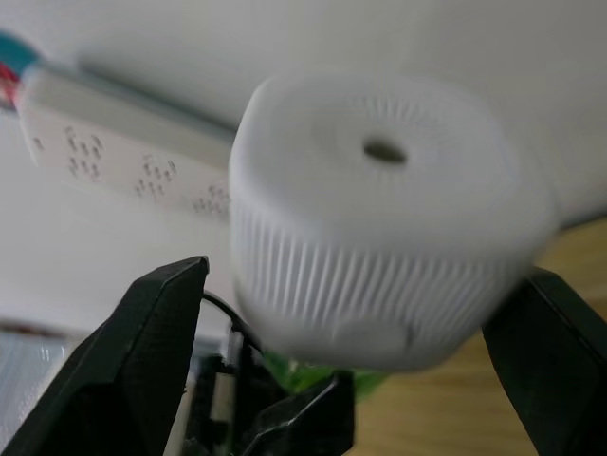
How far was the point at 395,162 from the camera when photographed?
78 mm

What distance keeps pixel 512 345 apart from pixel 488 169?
36 millimetres

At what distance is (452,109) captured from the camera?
85 millimetres

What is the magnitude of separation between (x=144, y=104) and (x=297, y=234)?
0.574 feet

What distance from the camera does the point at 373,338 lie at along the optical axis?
77mm

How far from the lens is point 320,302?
72mm

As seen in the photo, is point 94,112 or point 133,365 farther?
point 94,112

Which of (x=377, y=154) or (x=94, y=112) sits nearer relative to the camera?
(x=377, y=154)

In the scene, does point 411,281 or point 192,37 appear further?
point 192,37

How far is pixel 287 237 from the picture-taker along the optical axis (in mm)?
67

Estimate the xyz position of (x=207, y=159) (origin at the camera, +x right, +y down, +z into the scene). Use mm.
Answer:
(-61, -42, 234)

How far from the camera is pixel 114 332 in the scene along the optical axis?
0.204ft

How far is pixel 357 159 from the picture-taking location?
0.242 ft

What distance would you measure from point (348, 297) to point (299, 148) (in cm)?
3.0

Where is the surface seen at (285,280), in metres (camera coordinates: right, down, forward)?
(-0.004, 0.011, 0.072)

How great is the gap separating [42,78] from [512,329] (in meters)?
0.233

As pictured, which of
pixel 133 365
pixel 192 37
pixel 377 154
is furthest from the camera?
pixel 192 37

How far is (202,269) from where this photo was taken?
9.0 centimetres

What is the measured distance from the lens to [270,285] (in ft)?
0.248

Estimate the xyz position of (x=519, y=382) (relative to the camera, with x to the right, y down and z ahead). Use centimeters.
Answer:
(4.3, 3.1, 7.3)

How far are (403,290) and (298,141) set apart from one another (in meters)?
0.035

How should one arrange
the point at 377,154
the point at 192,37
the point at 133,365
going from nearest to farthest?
the point at 133,365
the point at 377,154
the point at 192,37

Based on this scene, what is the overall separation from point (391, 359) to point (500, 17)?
15.6 cm
